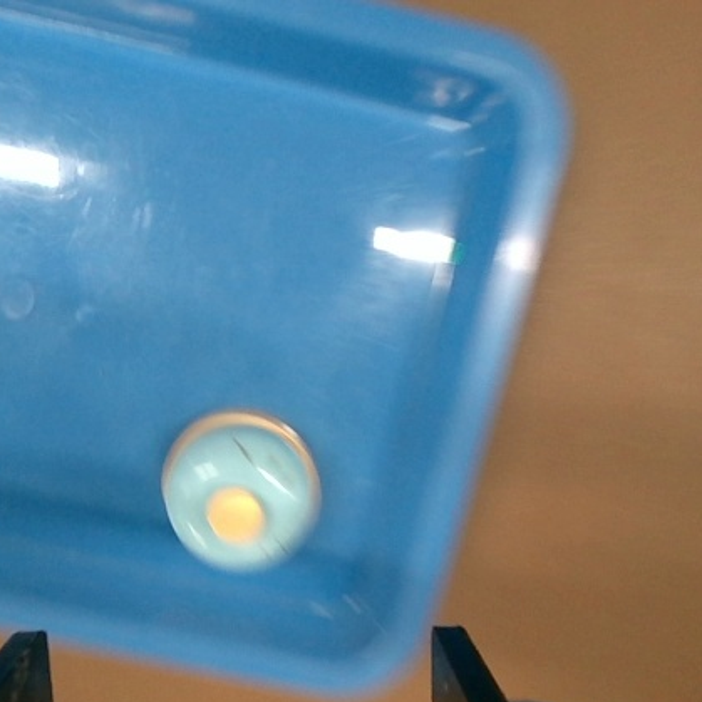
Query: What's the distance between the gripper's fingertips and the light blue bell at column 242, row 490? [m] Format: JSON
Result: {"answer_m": 0.082}
